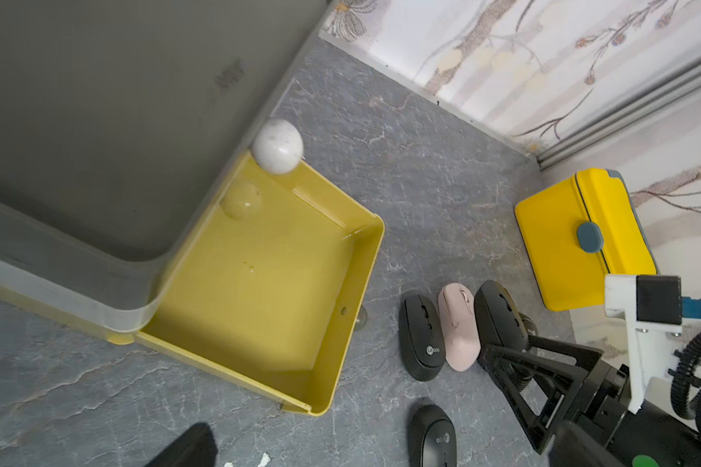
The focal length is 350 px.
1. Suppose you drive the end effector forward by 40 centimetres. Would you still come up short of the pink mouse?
No
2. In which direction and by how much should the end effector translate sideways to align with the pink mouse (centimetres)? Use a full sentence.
In the left-right direction, the pink mouse is displaced from the claw by 10.7 centimetres to the right.
